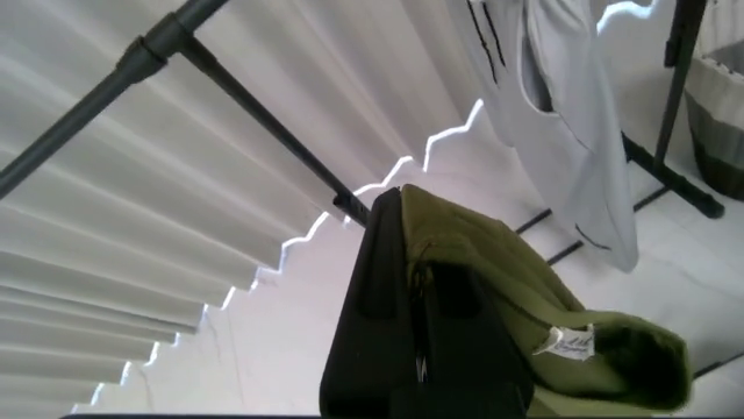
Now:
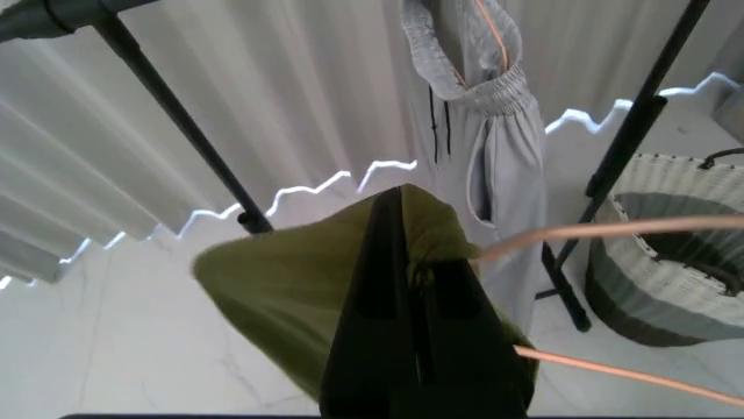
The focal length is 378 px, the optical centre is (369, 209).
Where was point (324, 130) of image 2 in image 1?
[373, 123]
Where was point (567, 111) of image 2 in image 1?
[609, 7]
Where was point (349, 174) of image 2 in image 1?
[410, 157]
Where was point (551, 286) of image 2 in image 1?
[659, 186]
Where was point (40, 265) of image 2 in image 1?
[177, 332]
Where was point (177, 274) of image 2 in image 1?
[287, 305]
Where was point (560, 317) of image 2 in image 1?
[684, 212]
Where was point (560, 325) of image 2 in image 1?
[687, 220]
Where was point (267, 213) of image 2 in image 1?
[347, 221]
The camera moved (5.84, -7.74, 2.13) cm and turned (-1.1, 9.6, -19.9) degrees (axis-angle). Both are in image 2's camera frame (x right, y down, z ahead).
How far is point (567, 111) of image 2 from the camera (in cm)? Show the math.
In image 1: (609, 7)
Lens distortion: small
With the camera's turn undone = (609, 7) rotated by (1.1, -9.6, 19.9) degrees = (579, 93)
Disparity in y = 93 - 111 = -18 px
Pixels from centre = 93 - 209 = -116 px
Depth = (focal length × move down - pixels from centre × move ahead) / disparity = (378 × (-7.74) - (-116) × 2.13) / (-18) = (-2925.72 - (-247.08)) / (-18) = -2678.64 / (-18) = 148.8 cm
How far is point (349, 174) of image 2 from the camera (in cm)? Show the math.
In image 1: (410, 157)
Lens distortion: small
With the camera's turn undone = (410, 157) rotated by (1.1, -9.6, 19.9) degrees = (364, 156)
Disparity in y = 156 - 174 = -18 px
Pixels from centre = 156 - 209 = -53 px
Depth = (focal length × move down - pixels from centre × move ahead) / disparity = (378 × (-7.74) - (-53) × 2.13) / (-18) = (-2925.72 - (-112.89)) / (-18) = -2812.83 / (-18) = 156.3 cm
